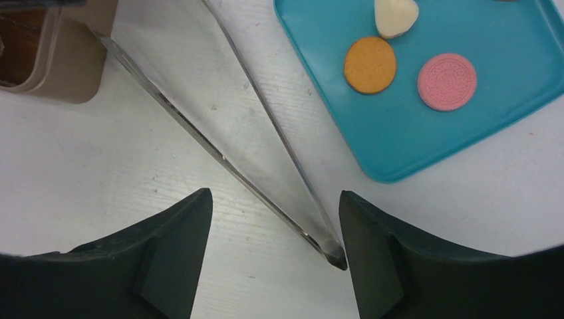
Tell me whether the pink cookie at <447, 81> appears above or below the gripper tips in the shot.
In the shot, the pink cookie at <447, 81> is above the gripper tips.
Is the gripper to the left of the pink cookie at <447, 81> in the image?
Yep.
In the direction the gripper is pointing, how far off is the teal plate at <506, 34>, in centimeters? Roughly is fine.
Roughly 14 centimeters.
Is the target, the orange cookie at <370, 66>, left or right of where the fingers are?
Right.
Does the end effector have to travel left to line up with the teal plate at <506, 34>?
Nope.
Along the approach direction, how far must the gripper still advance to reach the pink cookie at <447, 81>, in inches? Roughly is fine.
I'd say 4 inches.
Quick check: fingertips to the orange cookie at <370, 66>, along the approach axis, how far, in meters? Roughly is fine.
That'd be 0.12 meters.
